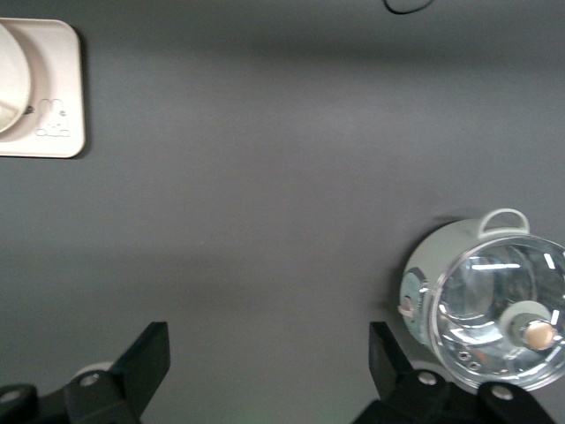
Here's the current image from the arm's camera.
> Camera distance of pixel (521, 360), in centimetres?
The depth of pixel (521, 360) is 51.0 cm.
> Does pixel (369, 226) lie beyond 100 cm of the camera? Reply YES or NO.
NO
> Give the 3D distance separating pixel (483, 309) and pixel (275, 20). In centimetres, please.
From pixel (483, 309) to pixel (275, 20) it is 60.5 cm.
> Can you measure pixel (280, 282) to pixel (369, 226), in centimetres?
The distance separating pixel (280, 282) and pixel (369, 226) is roughly 18.9 cm.
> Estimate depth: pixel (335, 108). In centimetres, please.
Relative to the camera, pixel (335, 108) sits at a depth of 57.3 cm.
